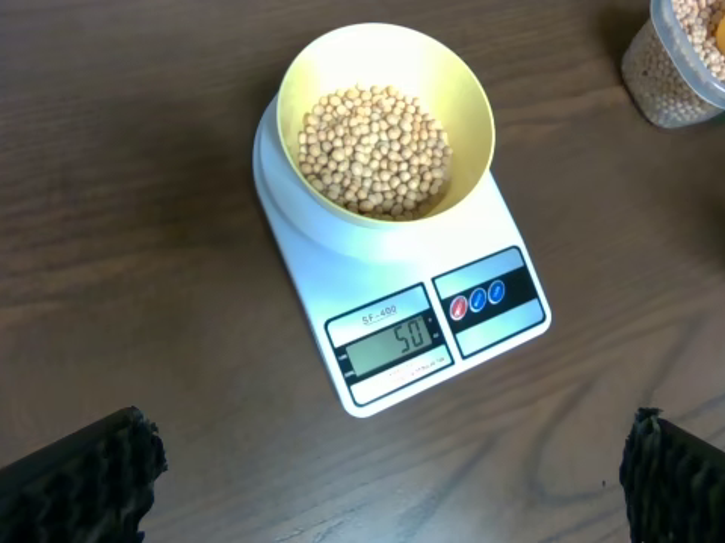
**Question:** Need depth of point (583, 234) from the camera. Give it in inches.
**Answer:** Around 14.2 in.

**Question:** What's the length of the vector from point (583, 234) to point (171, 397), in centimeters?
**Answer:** 30.3 cm

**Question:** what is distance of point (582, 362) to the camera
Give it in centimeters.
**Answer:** Roughly 33.5 cm.

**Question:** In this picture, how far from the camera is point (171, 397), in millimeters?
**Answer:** The camera is 289 mm from point (171, 397).

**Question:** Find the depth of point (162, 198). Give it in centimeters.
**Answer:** 31.7 cm, roughly.

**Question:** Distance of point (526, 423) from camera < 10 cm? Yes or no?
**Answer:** no

